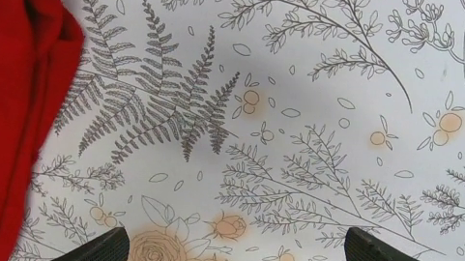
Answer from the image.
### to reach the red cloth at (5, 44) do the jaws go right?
nope

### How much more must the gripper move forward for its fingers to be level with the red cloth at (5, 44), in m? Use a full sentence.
The along-axis distance from the fingertips to the red cloth at (5, 44) works out to 0.11 m.

